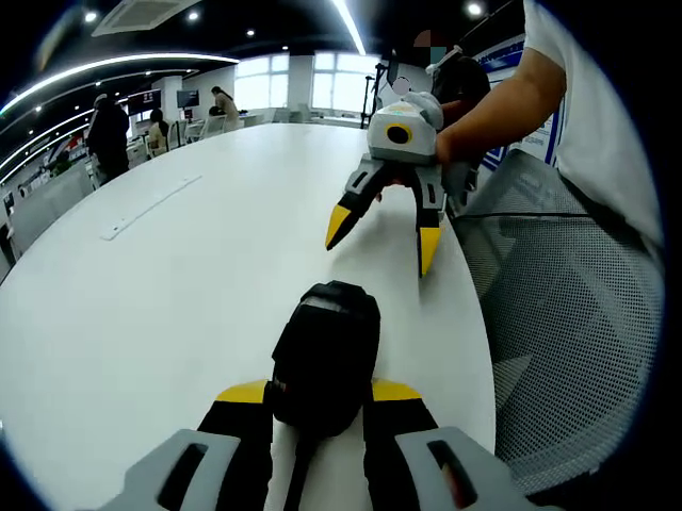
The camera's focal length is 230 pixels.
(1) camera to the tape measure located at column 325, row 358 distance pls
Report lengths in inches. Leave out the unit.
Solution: 3.7
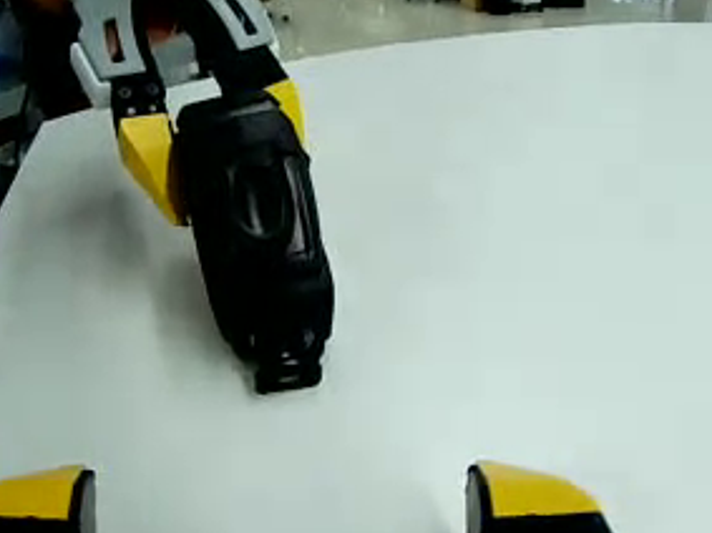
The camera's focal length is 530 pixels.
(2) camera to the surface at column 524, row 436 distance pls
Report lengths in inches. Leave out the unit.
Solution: 6.4
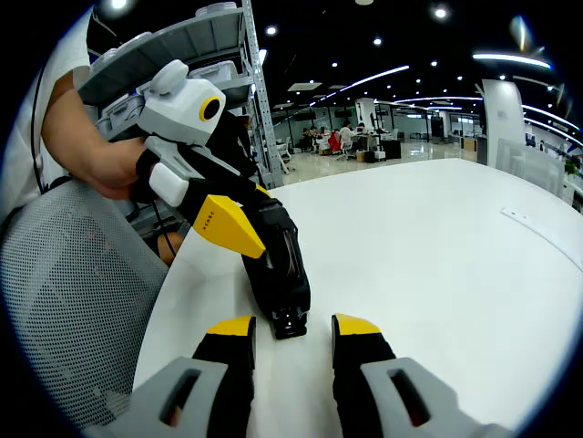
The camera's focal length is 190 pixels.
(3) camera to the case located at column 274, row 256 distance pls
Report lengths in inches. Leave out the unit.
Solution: 5.4
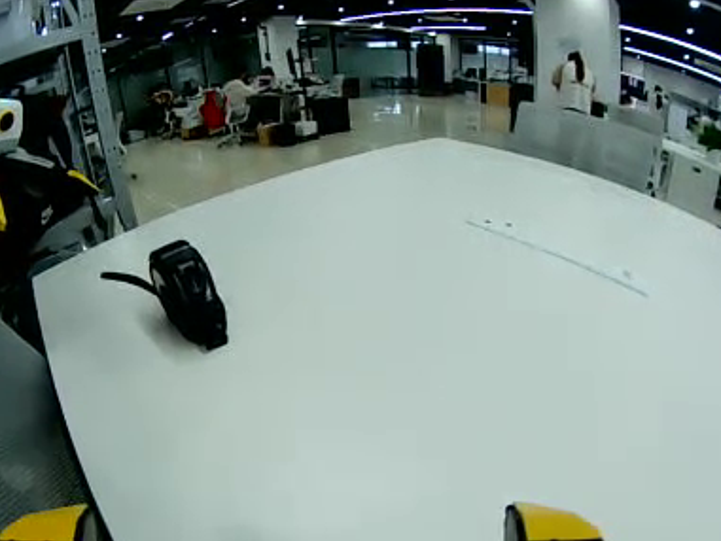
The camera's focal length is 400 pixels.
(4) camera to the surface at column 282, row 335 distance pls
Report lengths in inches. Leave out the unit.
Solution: 14.3
